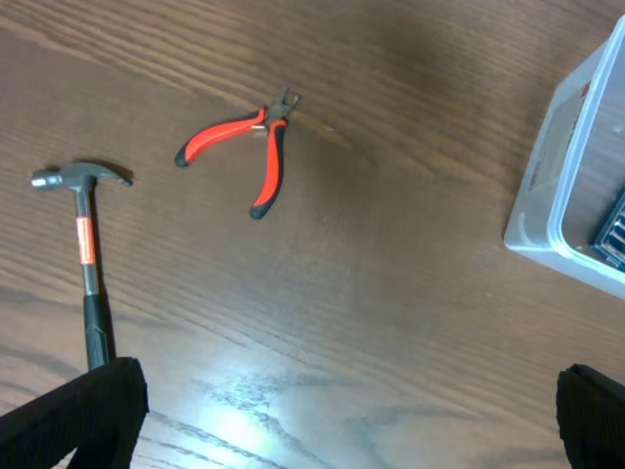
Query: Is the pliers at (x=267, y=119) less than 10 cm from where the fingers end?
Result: No
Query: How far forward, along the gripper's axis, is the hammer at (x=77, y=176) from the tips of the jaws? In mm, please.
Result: 239
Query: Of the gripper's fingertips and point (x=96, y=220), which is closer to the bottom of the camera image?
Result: The gripper's fingertips
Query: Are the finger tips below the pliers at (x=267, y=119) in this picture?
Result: Yes
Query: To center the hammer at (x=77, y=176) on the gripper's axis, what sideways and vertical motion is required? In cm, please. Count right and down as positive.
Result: (-21.2, 2.9)
